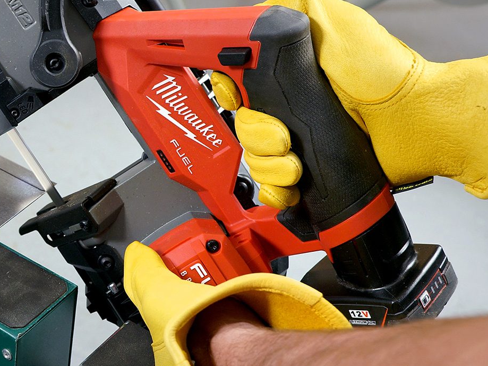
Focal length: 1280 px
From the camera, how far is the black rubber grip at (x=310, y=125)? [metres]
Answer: 0.746 metres
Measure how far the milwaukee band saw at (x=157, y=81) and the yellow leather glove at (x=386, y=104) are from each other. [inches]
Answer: 5.3 inches
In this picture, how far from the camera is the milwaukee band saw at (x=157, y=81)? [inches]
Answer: 30.7 inches
